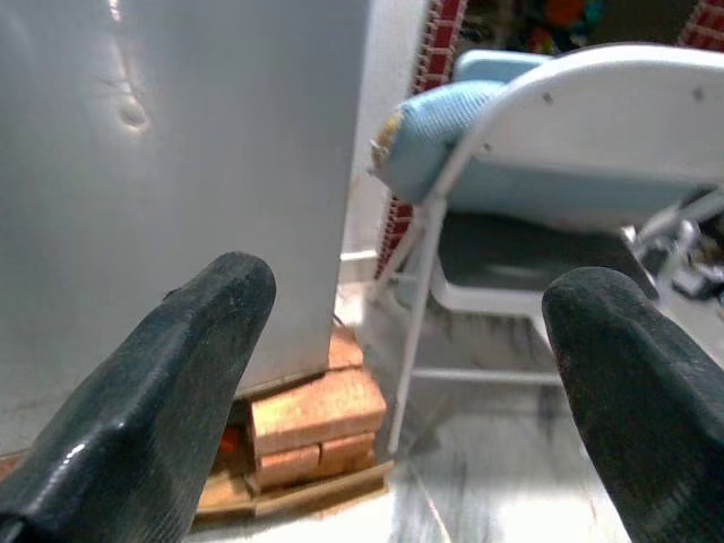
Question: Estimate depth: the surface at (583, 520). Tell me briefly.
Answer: It's 31.4 inches away.

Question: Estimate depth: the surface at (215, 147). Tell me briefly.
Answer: It's 16.6 inches away.

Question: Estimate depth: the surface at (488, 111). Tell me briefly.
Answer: It's 19.7 inches away.

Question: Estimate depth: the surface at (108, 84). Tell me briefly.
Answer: It's 14.0 inches away.

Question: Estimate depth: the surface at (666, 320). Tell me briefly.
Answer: It's 3.0 inches away.

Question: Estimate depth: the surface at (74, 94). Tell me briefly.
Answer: It's 13.7 inches away.

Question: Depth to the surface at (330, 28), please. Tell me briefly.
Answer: About 16.0 inches from the camera.

